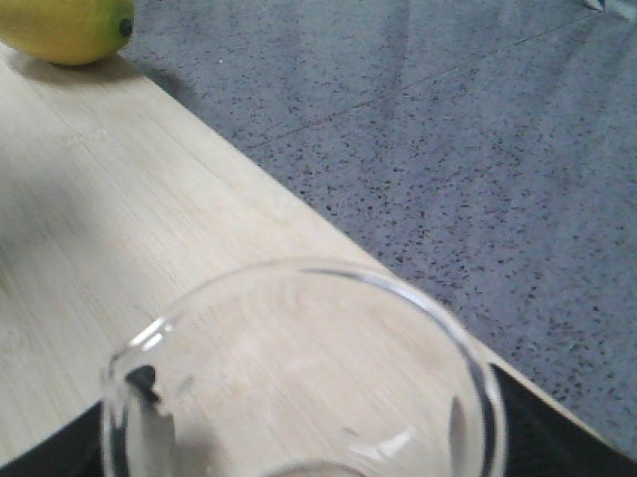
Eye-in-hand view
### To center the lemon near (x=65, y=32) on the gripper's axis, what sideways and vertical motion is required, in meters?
The in-plane displacement from the gripper axis to the lemon near (x=65, y=32) amounts to 0.114 meters to the left and 0.078 meters up.

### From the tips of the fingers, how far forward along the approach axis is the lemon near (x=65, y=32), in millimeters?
Depth-wise, along the approach, the lemon near (x=65, y=32) lies in front of the fingers by 170 millimeters.

